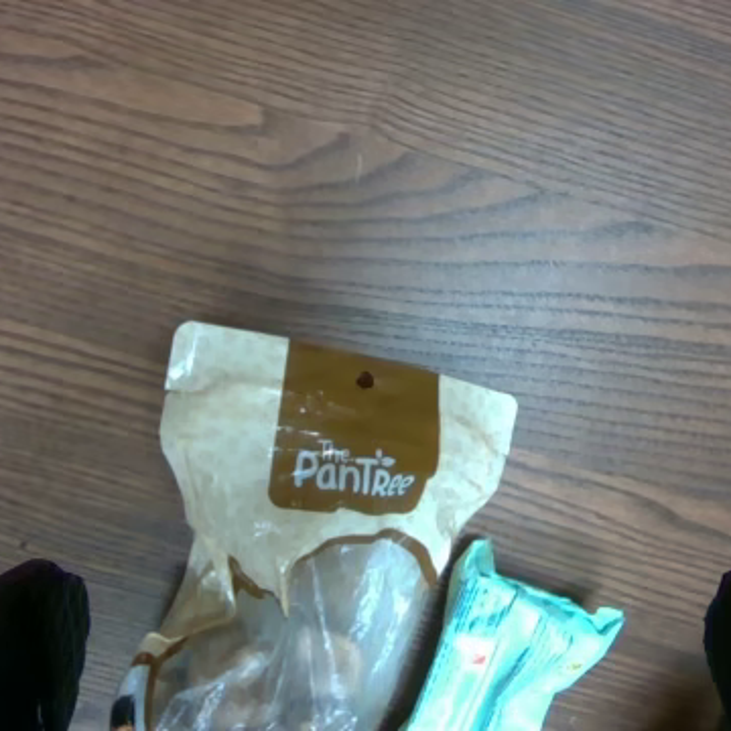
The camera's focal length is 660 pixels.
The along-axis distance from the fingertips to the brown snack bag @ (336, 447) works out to 5.6 inches.
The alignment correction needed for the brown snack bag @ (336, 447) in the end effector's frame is 0.8 inches to the left and 2.6 inches down.
